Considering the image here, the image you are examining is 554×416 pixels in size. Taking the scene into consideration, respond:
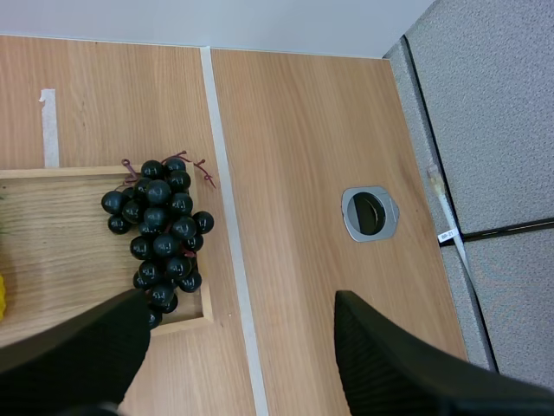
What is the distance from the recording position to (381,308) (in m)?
0.399

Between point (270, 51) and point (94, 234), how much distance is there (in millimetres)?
306

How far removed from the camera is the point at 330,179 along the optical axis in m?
0.417

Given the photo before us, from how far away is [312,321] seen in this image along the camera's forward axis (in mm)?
368

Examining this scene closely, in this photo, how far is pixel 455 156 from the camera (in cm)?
41.7

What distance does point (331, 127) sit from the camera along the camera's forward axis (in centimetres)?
43.6

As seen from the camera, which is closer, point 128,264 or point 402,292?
point 128,264

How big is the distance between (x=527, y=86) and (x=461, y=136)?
8.8 centimetres

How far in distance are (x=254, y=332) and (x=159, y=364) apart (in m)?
0.094

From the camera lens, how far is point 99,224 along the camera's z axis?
31.6 cm

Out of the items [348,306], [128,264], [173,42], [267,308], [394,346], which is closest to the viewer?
[394,346]

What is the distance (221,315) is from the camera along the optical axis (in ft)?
1.115

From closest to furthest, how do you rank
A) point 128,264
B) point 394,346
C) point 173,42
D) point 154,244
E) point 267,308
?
point 394,346, point 154,244, point 128,264, point 267,308, point 173,42

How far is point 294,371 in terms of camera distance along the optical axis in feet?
1.149

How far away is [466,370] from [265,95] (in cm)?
39.6

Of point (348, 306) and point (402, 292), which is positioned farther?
point (402, 292)

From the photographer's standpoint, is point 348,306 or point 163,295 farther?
point 163,295

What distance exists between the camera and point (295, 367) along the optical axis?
351 millimetres

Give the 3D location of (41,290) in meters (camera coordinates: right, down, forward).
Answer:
(-0.207, 0.069, 0.289)

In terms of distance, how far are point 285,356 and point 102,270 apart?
0.200 m

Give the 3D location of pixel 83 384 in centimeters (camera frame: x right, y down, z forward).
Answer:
(-4.7, 4.2, 8.0)

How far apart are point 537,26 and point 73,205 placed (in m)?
0.464

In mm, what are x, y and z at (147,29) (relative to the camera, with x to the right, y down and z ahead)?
(-142, -197, 360)
